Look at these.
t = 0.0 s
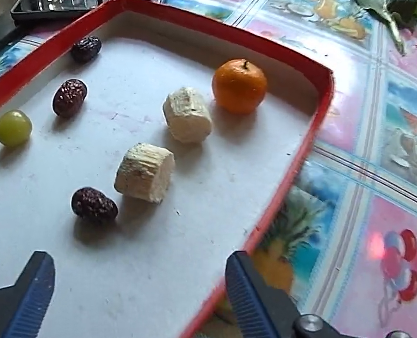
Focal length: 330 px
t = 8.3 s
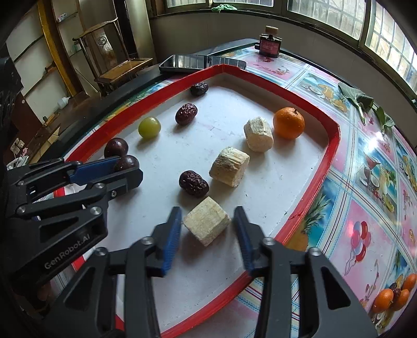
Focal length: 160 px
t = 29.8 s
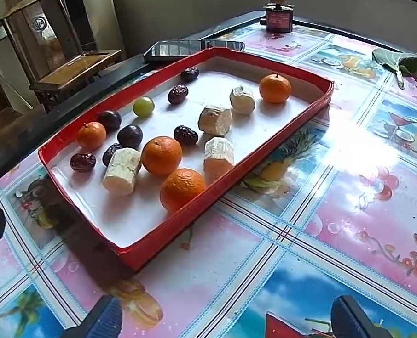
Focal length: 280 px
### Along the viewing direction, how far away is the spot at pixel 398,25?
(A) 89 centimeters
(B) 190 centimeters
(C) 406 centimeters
(A)

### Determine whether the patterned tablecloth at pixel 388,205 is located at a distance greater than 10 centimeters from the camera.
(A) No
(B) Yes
(B)

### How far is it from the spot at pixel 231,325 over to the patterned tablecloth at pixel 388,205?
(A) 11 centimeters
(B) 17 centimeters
(B)

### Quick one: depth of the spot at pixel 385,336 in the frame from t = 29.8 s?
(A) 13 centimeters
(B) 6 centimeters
(B)

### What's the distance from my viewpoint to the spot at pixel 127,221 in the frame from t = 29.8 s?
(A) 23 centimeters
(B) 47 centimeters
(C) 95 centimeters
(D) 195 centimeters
(A)

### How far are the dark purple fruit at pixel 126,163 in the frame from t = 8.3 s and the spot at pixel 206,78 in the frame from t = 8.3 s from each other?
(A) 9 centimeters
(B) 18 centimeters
(B)

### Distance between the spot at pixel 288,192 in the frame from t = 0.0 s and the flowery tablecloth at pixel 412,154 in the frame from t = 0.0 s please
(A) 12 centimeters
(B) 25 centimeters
(A)

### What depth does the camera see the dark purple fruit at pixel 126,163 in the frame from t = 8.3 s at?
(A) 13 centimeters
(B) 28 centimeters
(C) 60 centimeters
(A)

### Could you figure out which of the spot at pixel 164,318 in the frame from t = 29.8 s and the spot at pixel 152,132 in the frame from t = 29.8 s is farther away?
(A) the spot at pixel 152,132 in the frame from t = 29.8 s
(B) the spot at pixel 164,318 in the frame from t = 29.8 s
(A)

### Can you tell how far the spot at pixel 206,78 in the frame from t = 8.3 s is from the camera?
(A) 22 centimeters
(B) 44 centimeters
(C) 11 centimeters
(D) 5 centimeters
(A)

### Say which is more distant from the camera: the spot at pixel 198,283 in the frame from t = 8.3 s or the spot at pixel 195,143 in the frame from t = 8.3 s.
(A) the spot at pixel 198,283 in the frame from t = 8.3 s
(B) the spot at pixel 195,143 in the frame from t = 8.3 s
(B)

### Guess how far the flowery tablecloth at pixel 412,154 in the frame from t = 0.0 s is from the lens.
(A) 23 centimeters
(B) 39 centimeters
(A)

